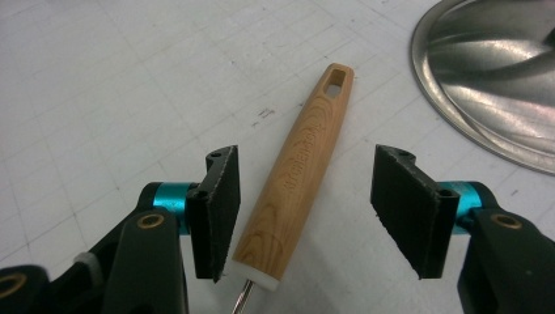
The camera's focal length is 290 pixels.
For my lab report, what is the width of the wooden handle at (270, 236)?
2.3cm
